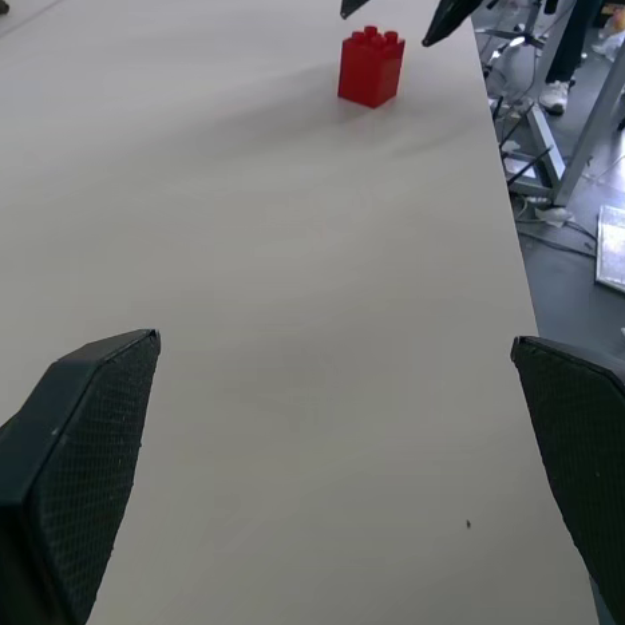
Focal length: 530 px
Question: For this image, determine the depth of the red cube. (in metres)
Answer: 0.347 m

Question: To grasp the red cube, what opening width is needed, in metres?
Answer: 0.040 m

